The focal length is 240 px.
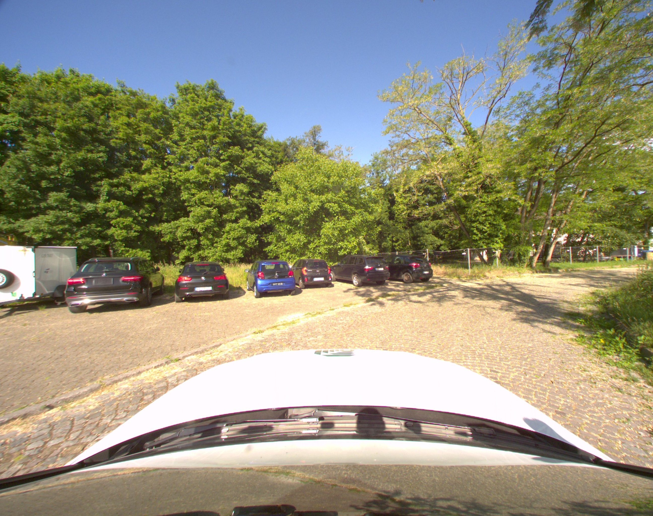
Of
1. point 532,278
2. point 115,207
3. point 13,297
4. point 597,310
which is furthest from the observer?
point 115,207

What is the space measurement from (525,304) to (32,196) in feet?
87.1

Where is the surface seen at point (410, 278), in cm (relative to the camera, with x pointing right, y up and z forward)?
(455, -121, 1393)

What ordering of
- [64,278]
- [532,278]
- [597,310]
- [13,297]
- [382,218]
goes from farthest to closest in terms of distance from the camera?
[382,218] > [532,278] > [64,278] > [13,297] > [597,310]

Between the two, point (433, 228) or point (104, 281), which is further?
point (433, 228)

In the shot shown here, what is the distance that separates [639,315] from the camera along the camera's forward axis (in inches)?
182

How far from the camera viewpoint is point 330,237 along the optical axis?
62.7ft

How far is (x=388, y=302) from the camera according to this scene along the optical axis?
8.35 m

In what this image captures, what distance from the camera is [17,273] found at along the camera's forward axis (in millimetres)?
7344

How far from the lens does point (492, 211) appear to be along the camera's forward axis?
702 inches

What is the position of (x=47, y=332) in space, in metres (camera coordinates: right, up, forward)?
(-6.25, -1.65, 5.39)

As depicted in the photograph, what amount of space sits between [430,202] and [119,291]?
4003 cm

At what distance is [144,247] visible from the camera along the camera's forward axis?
1945 cm

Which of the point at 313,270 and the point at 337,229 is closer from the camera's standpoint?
the point at 313,270

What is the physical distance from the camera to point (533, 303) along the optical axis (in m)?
7.63

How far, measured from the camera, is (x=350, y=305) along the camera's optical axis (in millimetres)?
8055

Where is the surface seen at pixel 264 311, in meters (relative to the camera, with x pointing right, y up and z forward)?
(-1.98, -1.60, 7.25)

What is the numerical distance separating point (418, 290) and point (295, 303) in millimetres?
6216

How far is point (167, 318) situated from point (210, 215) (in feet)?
50.7

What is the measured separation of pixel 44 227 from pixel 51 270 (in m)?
9.63

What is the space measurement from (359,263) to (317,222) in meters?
7.74

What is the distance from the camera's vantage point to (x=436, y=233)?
43.3 m

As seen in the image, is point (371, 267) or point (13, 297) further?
point (371, 267)
